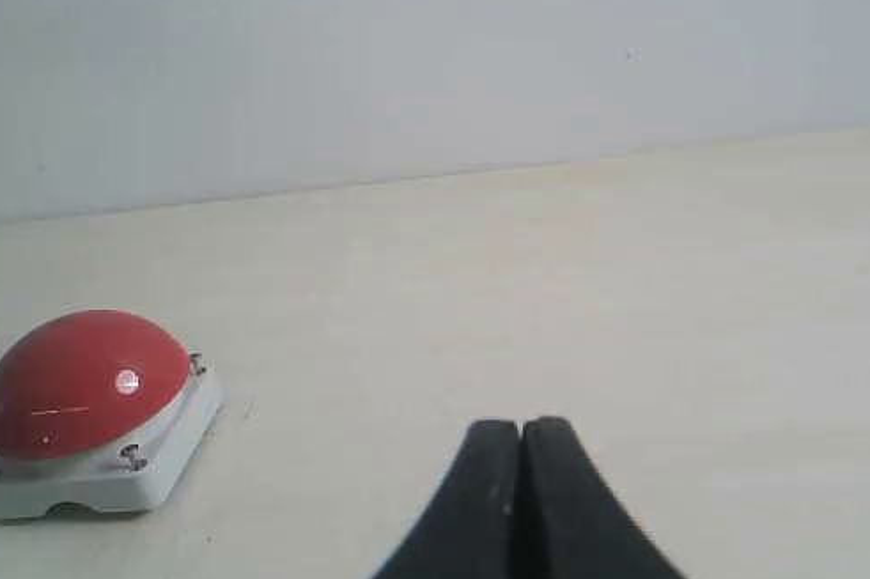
<question>lateral offset of the red button seen at column 91, row 372 from the gripper fingers in inches? A rough figure will do. Tell me briefly.</question>
<answer>Probably 7 in left.</answer>
<question>How much more forward travel do the fingers need to be level with the red button seen at column 91, row 372 in inches? A rough figure will do. Tell me briefly.</question>
<answer>Roughly 10 in.</answer>
